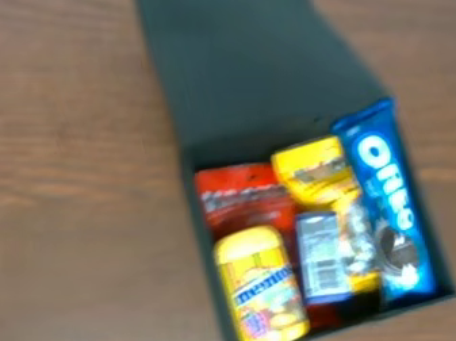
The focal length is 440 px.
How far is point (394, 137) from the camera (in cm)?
38.5
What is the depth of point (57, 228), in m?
0.42
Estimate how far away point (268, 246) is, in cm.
34.9
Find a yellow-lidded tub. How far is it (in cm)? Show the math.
Pixel: (261, 291)
Edge pixels: (227, 298), (294, 277)
Span in pixels = √((294 − 227)² + (298 − 277)²) = 70 px
Real span ≈ 5.6 cm
Distance = focal length × real span ÷ span in pixels = 440 × 5.6 ÷ 70 = 35.2 cm
